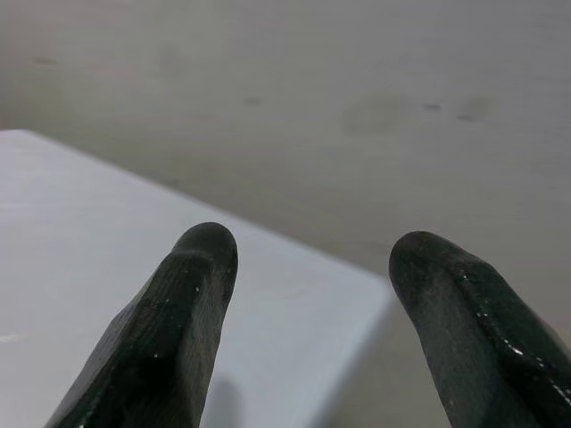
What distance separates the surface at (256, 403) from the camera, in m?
0.230 m

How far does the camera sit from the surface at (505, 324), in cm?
6.1 cm

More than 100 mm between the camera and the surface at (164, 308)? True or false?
False

